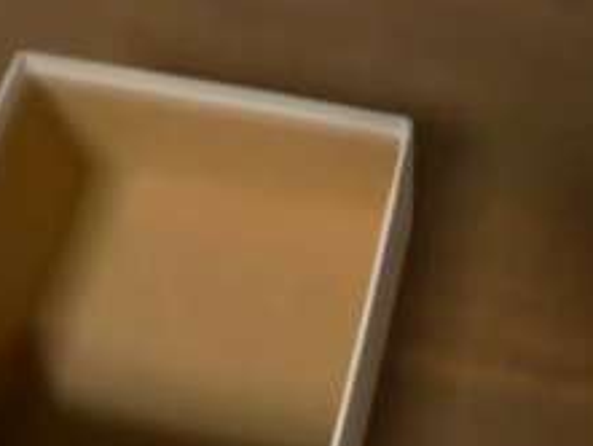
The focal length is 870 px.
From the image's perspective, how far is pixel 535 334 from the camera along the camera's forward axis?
1.395 ft

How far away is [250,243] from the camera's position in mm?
463

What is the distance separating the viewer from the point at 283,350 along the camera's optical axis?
1.433ft

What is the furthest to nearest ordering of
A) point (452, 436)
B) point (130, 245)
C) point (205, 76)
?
point (205, 76) → point (130, 245) → point (452, 436)

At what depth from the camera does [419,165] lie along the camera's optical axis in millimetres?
473

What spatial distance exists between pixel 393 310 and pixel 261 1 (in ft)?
0.69

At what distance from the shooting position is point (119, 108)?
16.55 inches

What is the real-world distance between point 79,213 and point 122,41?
0.11 m

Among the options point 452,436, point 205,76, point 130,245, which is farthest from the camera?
point 205,76

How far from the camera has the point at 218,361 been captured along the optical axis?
1.438ft

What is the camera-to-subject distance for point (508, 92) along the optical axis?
48.5 centimetres

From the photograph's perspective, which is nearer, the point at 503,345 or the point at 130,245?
the point at 503,345

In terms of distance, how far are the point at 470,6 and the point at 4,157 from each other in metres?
0.28

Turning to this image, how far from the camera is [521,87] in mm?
485

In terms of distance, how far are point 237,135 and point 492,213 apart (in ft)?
0.47

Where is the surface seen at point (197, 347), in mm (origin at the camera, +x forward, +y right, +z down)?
(442, -49, 63)

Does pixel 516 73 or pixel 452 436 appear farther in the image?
pixel 516 73

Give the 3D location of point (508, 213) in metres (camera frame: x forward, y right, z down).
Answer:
(0.454, 0.113, -0.005)

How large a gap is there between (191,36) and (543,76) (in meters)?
0.21

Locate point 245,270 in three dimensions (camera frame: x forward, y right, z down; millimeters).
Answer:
(457, -25, 24)

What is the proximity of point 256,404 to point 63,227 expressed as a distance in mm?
143

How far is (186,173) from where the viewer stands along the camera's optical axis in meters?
0.48
